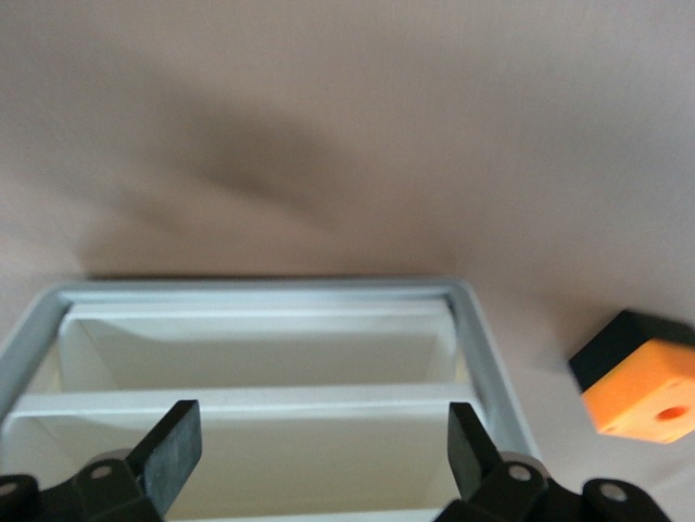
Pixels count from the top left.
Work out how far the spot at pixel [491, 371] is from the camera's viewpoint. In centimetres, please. 24.0
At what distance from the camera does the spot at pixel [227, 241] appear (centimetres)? 27.1
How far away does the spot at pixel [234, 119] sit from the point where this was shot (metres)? 0.218
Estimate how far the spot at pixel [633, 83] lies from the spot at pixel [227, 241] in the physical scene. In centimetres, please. 24.3
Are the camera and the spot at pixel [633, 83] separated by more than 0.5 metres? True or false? False.
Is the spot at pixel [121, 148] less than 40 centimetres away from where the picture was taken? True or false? True.
